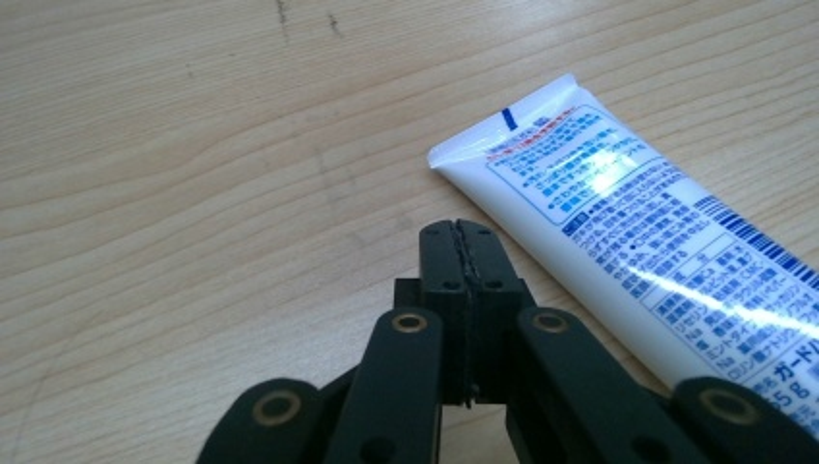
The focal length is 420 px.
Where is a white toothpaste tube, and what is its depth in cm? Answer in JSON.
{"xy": [694, 289], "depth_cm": 9.4}
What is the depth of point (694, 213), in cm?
10.2
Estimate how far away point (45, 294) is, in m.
0.135
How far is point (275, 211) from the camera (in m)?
0.143
